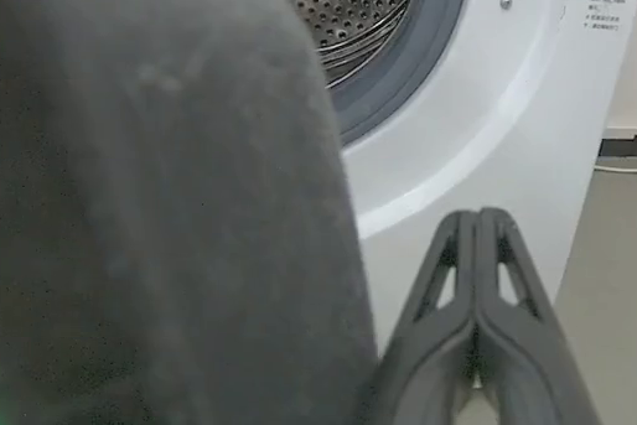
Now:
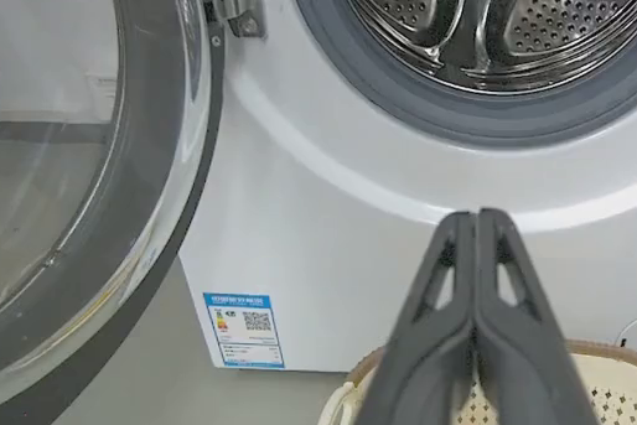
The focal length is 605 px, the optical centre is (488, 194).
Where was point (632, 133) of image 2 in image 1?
[380, 150]
